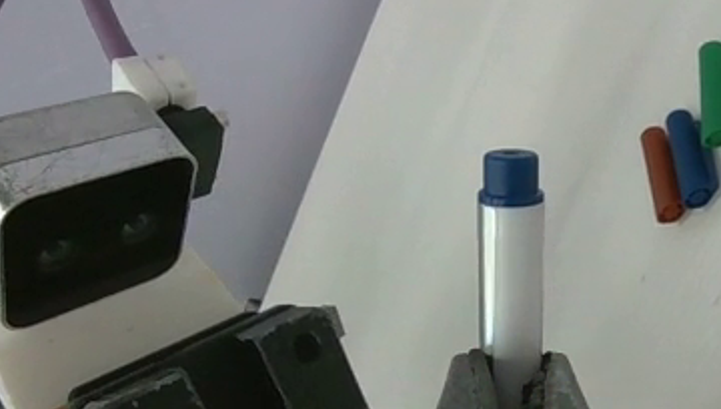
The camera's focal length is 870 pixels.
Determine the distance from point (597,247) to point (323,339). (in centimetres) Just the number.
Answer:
18.8
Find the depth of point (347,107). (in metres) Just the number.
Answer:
0.718
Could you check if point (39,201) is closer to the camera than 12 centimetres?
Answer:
No.
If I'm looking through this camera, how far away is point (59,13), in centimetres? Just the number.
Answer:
71.1
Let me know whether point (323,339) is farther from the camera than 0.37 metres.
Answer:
No.
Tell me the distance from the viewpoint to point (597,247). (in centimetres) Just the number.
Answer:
36.4
